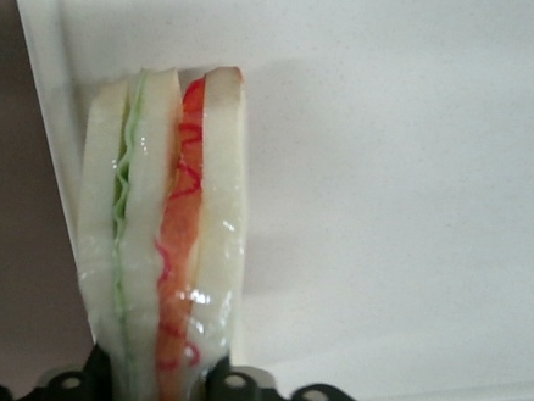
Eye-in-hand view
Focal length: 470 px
<question>Range to the sandwich at column 163, row 260?</question>
<answer>The depth of the sandwich at column 163, row 260 is 0.124 meters.</answer>
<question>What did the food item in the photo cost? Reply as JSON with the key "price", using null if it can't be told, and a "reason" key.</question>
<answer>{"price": null, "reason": "The photo does not show what it cost, so I can't tell."}</answer>
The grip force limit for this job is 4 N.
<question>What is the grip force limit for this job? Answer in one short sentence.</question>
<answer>The grip force limit is 4 N.</answer>
<question>Tell me the up/down offset of the sandwich at column 163, row 260 relative to the end effector's line of sight in the wrist image.</question>
<answer>For the arm to point straight at the sandwich at column 163, row 260, its up/down shift in the gripper's own frame is 0.041 meters up.</answer>
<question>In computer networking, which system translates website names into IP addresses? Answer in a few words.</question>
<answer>The Domain Name System (DNS)</answer>
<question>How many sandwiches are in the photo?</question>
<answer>Just one</answer>
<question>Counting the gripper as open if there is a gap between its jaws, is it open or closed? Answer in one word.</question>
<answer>Open</answer>
